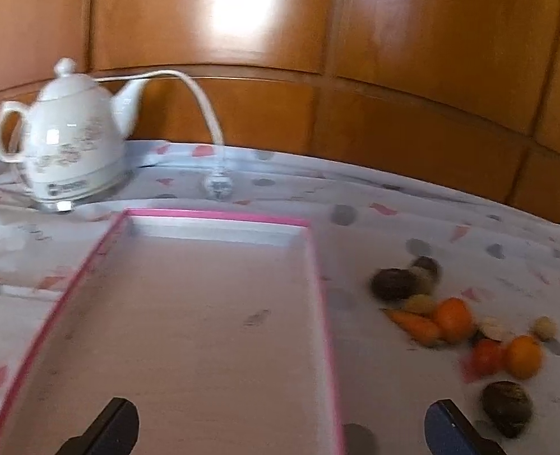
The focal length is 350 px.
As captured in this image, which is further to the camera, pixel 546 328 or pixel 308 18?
pixel 308 18

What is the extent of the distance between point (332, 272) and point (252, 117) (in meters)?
0.303

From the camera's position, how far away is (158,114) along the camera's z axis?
509mm

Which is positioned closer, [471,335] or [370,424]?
[370,424]

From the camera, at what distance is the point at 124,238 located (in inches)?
12.41

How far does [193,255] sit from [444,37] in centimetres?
48.0

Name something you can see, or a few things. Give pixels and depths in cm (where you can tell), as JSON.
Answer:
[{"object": "pink-rimmed tray", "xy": [329, 334]}, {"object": "white kettle", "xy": [74, 155], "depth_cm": 35.8}]

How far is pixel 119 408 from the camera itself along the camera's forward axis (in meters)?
0.083

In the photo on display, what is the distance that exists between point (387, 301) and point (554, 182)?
52.6cm

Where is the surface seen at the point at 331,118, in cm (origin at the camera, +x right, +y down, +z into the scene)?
(7.8, -17.2, 51.4)

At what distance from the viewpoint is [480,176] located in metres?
0.539

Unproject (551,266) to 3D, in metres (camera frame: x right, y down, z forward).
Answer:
(0.425, 0.036, 0.415)

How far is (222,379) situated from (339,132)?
42.8 cm

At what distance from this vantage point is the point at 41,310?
0.230 m

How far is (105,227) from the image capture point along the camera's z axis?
13.21 inches

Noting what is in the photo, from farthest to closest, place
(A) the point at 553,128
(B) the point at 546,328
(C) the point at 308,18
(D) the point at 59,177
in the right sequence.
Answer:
(A) the point at 553,128 → (C) the point at 308,18 → (D) the point at 59,177 → (B) the point at 546,328

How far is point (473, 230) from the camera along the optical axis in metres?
0.414

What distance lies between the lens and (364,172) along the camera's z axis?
52.9 centimetres
